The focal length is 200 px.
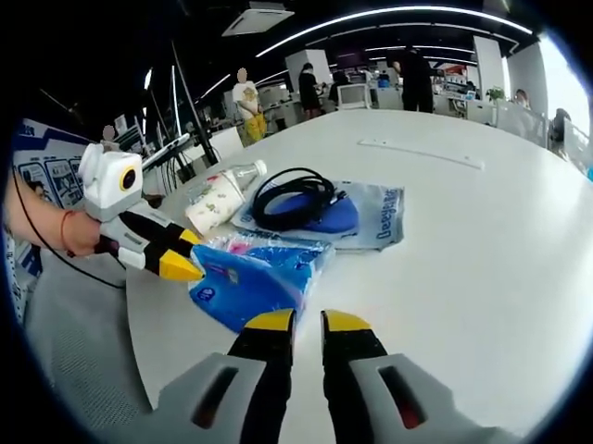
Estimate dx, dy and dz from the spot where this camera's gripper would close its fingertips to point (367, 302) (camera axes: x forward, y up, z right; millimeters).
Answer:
(15, -7, 38)

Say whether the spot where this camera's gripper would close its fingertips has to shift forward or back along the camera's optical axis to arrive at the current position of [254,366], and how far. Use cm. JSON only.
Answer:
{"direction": "back", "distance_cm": 7.4}

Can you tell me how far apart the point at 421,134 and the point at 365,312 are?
1.674ft

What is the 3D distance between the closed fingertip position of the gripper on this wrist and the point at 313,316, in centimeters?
2.6

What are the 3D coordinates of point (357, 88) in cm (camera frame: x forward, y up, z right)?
(220.3, 194.3, 73.0)

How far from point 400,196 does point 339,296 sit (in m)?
0.135

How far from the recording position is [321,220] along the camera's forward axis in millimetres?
216

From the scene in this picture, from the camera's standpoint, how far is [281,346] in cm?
6.9

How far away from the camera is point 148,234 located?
17.3 cm

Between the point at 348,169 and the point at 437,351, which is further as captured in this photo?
the point at 348,169

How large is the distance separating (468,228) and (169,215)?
0.558 meters

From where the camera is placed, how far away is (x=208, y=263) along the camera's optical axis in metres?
0.178

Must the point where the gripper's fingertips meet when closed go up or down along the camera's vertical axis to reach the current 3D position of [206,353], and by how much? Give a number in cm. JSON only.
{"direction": "down", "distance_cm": 6.0}

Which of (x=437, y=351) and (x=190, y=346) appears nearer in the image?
(x=437, y=351)

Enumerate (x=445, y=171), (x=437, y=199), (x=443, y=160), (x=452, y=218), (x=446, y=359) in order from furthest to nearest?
(x=443, y=160)
(x=445, y=171)
(x=437, y=199)
(x=452, y=218)
(x=446, y=359)

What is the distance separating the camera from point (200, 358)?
0.126 m

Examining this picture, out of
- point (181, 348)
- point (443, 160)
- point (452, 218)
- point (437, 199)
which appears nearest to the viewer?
point (181, 348)

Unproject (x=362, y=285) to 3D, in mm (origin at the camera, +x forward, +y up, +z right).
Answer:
(156, -51, 49)

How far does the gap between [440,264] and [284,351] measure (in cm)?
15.7

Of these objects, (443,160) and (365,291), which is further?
(443,160)

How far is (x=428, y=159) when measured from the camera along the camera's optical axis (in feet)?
1.004

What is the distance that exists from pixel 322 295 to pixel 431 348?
0.101m

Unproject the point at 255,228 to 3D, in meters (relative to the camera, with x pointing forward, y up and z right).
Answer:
(0.239, -0.005, -0.063)

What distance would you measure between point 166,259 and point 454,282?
267 millimetres

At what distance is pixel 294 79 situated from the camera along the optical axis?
423.9 cm

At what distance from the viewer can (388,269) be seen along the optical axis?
0.161 m

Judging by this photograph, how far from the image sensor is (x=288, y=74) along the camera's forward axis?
168.87 inches
